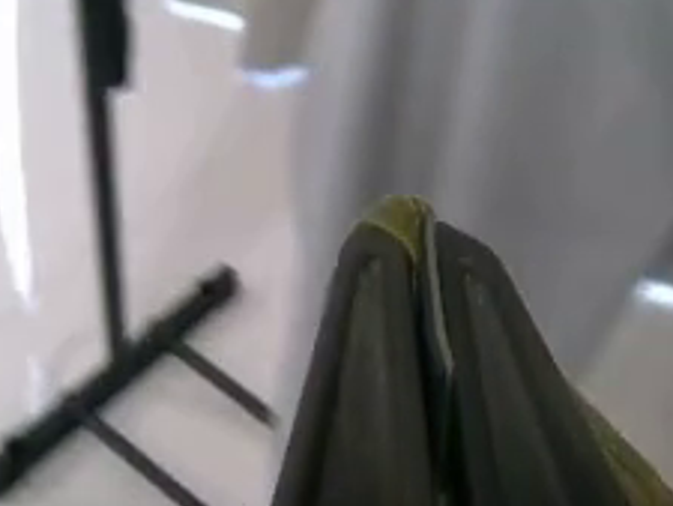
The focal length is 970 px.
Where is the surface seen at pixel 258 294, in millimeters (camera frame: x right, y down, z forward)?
(-100, 53, 1249)

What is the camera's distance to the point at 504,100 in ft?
1.480

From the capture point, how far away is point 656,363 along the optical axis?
1.262 metres

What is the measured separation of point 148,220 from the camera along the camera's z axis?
1.306 metres

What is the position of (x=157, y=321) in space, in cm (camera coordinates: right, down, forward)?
(-21.9, 8.3, 118.0)

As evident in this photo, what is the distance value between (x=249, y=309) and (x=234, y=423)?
0.168m

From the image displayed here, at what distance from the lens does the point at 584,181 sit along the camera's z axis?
1.671 ft

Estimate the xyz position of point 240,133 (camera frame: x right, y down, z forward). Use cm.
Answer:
(-14.1, -17.7, 143.4)

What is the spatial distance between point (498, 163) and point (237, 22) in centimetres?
116.9

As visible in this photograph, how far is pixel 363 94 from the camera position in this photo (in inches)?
16.73

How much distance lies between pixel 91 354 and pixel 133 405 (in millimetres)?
87

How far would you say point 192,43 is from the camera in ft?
5.047

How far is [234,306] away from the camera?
123.3 cm

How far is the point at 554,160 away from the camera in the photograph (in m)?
0.494

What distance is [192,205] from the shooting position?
1.333 metres

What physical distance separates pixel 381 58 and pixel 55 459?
791 millimetres
